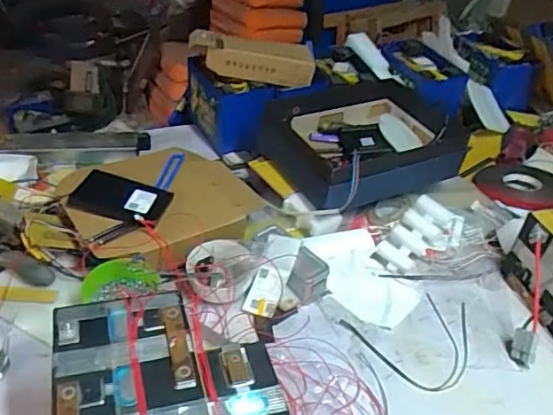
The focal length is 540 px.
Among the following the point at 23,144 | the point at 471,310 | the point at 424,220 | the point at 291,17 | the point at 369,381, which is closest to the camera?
the point at 369,381

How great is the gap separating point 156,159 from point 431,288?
577mm

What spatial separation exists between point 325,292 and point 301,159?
35.8cm

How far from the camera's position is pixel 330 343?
2.776 feet

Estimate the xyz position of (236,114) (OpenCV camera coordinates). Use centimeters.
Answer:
(-9.0, -20.5, 118.4)

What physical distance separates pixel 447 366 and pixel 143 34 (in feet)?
6.88

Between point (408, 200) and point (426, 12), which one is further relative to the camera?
point (426, 12)

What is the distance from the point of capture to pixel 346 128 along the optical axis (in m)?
1.16

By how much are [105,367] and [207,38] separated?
2.570 ft

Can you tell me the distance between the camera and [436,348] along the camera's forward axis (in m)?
0.86

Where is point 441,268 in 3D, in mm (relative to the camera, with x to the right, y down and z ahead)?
(302, 111, 994)

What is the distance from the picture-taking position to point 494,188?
3.858ft

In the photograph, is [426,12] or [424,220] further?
[426,12]

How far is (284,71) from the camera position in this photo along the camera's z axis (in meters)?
1.16

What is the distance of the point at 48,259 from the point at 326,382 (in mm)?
506

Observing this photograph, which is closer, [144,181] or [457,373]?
[457,373]

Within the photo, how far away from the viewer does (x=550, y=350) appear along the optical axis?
0.87m

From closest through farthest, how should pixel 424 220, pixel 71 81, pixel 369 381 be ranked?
pixel 369 381
pixel 424 220
pixel 71 81

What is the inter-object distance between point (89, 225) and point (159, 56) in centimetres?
174.0

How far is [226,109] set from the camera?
3.857ft

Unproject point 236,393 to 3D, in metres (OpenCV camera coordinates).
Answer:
(-0.042, 0.191, 0.551)

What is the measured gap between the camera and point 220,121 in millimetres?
1216

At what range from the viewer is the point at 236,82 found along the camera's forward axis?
1.18 metres
